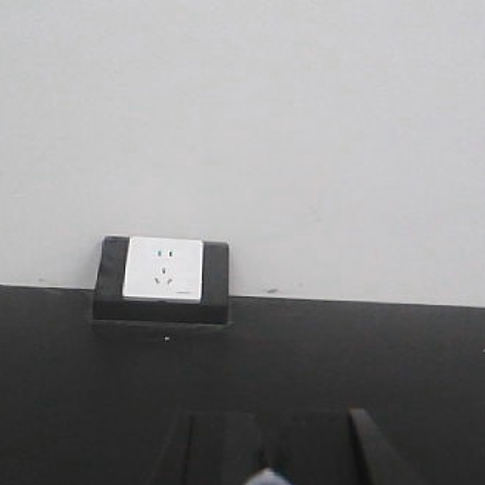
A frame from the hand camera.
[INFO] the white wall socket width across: 8 centimetres
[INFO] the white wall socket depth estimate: 81 centimetres
